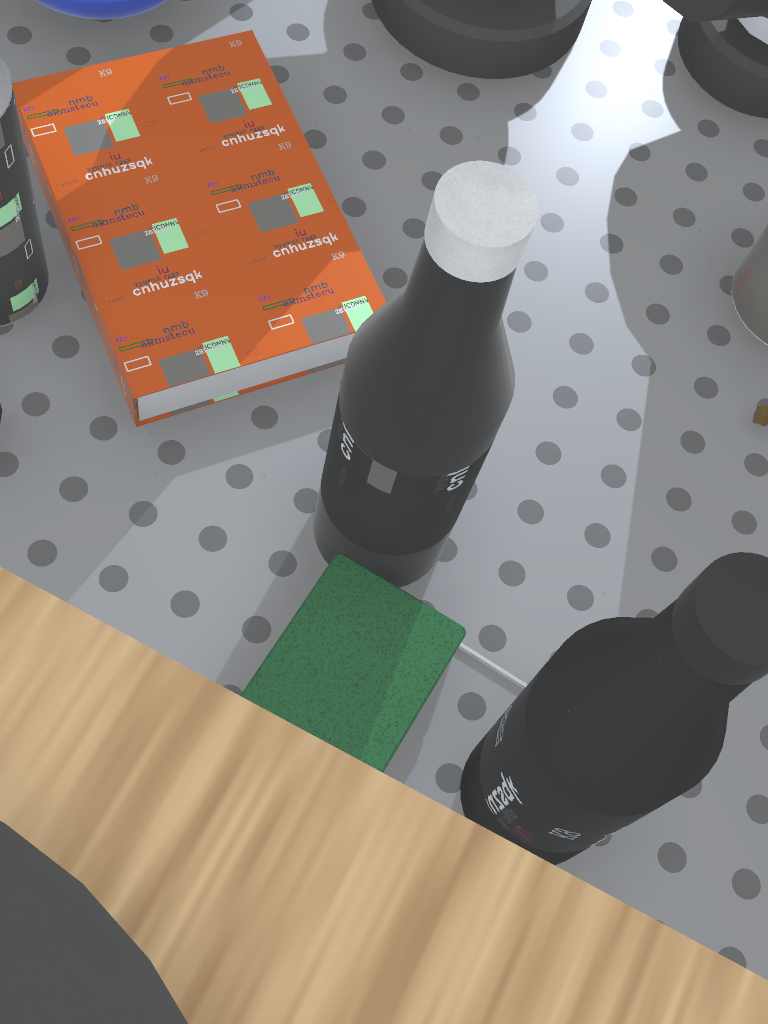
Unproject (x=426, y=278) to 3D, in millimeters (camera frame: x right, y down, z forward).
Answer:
(13, -70, 372)

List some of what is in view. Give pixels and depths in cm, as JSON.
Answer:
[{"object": "sponge", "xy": [356, 662], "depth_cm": 50.5}]

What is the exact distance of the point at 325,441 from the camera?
57.4cm

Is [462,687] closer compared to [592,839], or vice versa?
[592,839]

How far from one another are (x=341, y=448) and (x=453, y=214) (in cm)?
13.3

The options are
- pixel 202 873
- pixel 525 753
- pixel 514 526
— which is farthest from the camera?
pixel 514 526

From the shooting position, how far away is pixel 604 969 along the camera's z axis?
0.20 m

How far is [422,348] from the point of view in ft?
1.30

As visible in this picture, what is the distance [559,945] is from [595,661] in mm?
173

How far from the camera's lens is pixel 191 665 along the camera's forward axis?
52.3cm

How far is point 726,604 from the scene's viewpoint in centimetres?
31.0

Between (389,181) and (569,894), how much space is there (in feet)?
1.61

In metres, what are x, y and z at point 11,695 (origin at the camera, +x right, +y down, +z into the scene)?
(-0.063, 0.031, 0.210)

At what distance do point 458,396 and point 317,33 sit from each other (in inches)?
13.84

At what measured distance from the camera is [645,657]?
0.34 metres

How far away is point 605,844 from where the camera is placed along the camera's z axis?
0.52 meters

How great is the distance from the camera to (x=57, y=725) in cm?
20.9

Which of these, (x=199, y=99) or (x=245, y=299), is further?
(x=199, y=99)
